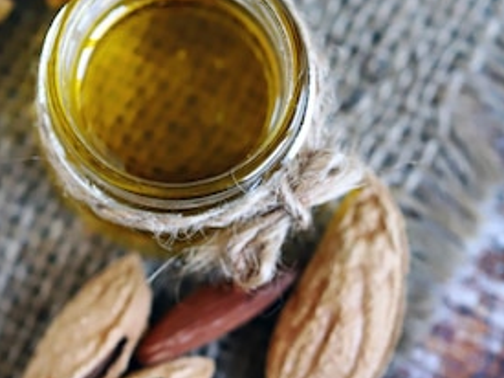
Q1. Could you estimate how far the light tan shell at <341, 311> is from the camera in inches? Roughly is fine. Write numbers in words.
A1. Twelve inches.

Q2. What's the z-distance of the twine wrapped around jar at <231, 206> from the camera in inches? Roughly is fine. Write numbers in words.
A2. Eleven inches.

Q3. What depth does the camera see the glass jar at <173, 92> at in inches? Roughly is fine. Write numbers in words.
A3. Twelve inches.

